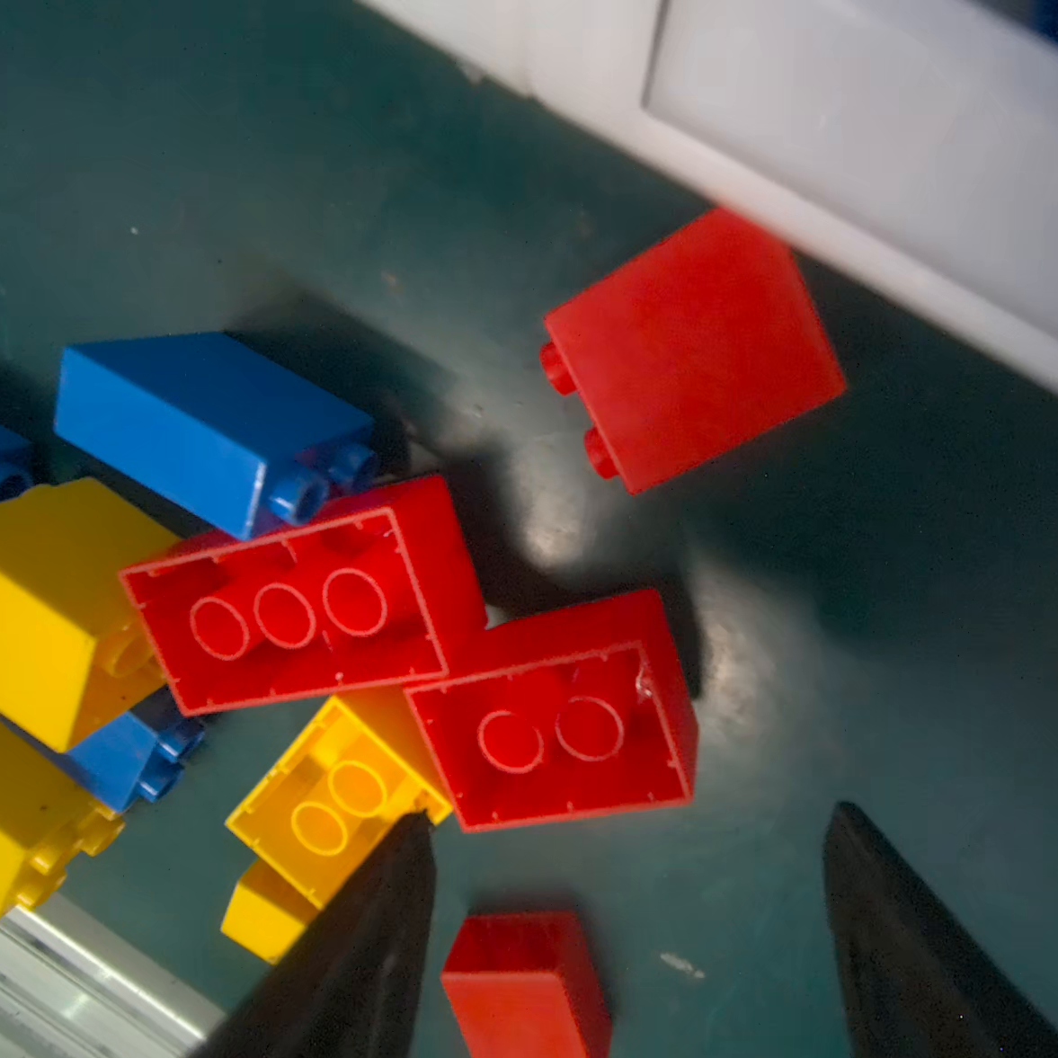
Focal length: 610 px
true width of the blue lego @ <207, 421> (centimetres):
3
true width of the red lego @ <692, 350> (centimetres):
4
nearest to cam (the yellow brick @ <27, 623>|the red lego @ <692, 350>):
red lego
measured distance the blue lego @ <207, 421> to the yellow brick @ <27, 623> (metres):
0.06
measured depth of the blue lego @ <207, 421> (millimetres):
101
